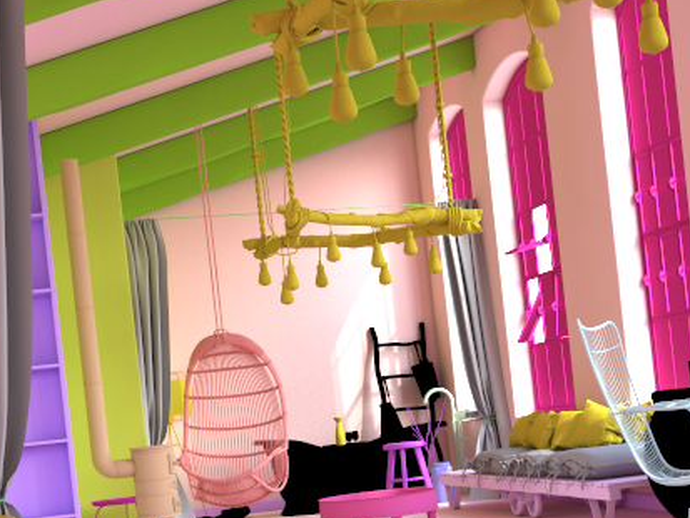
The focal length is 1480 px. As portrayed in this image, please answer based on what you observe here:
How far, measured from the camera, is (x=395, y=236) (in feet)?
36.2

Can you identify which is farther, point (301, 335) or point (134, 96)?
point (301, 335)

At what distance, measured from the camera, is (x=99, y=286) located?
1147 centimetres

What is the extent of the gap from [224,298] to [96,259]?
3.56 m

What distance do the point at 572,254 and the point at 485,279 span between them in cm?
212

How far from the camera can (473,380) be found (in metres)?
13.5

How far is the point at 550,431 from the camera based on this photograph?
1103 centimetres

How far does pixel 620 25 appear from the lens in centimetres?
1087

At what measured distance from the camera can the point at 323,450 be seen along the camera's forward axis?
44.6 ft

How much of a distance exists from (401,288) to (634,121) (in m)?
4.97

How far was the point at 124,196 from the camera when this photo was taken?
14.7 meters

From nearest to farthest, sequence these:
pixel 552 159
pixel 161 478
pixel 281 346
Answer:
pixel 161 478, pixel 552 159, pixel 281 346

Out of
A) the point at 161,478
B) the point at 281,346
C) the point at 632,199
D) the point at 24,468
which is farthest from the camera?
the point at 281,346

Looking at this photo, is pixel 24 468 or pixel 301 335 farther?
pixel 301 335

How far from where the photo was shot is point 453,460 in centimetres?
1509

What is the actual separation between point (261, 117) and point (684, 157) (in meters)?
4.53

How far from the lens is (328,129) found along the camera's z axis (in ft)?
49.9

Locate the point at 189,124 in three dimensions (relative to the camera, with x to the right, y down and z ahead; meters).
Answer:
(-1.12, -0.96, 10.80)

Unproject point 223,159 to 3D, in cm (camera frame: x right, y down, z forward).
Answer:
(-122, -98, 1494)

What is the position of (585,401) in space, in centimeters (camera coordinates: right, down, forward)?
(186, 110, 1143)

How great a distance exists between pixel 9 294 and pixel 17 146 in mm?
477

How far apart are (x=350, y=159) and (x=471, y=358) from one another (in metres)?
2.98

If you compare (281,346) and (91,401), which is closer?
(91,401)
